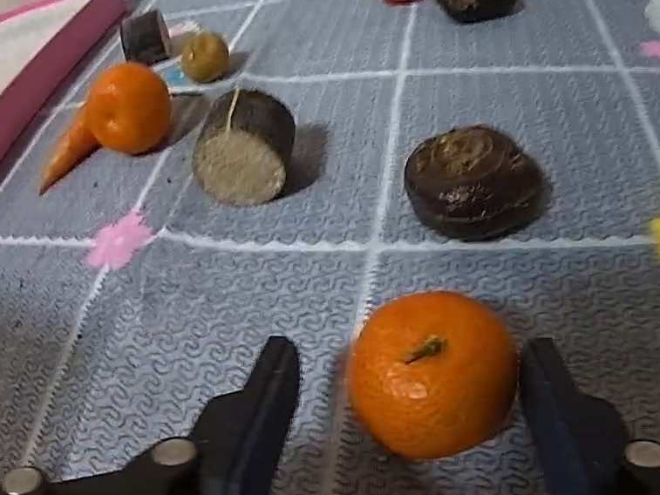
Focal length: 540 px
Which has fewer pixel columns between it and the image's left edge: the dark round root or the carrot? the carrot
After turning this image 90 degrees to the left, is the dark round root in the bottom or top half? top
